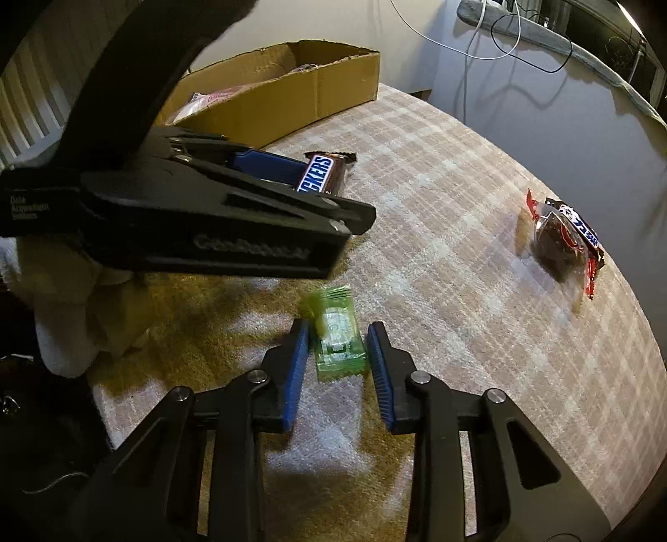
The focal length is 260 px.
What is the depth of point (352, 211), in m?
0.133
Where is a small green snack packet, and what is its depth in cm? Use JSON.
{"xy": [339, 345], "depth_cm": 11.6}
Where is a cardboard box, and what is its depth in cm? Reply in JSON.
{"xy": [267, 111], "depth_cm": 18.2}
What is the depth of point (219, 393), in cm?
7.0
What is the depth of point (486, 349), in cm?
11.9
